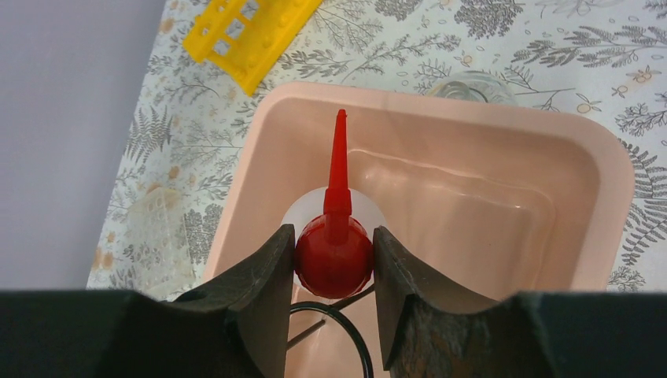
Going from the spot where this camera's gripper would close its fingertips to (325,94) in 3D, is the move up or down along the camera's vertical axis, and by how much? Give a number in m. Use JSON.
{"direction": "up", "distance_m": 0.079}

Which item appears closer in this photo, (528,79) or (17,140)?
(528,79)

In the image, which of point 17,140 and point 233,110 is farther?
point 17,140

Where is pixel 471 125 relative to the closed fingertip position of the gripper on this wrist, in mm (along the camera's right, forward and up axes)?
(69, 22, 52)

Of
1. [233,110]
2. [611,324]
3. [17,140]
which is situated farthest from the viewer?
[17,140]

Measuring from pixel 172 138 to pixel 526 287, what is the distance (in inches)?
19.63

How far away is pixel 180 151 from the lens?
0.51 meters

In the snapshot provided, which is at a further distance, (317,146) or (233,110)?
(233,110)

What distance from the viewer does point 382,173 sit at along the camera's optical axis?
343 mm

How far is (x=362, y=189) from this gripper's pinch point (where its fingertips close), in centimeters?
20.4

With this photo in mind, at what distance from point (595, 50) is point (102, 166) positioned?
0.72 m

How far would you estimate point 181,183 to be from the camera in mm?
491

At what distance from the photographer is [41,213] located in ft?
1.79

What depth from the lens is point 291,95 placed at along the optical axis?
0.739 feet

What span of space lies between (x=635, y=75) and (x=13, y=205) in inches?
30.63

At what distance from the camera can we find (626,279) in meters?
0.24

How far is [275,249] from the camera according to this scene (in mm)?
112

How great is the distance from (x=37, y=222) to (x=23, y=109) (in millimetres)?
178

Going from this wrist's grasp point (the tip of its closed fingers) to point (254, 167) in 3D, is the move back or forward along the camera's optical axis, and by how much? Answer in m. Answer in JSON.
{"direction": "forward", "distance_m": 0.089}

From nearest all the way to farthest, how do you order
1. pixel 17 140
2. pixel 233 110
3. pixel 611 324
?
pixel 611 324, pixel 233 110, pixel 17 140

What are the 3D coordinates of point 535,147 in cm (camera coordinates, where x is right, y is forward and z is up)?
(9.9, 16.8, 2.2)

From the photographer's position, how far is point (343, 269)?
0.414 feet

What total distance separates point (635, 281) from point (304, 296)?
0.26m

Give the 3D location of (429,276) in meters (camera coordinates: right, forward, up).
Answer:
(0.024, 0.089, -0.022)

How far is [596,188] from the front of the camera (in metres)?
0.14

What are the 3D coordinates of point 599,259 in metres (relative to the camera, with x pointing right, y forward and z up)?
(0.105, 0.135, -0.027)

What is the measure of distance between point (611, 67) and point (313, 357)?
1.207ft
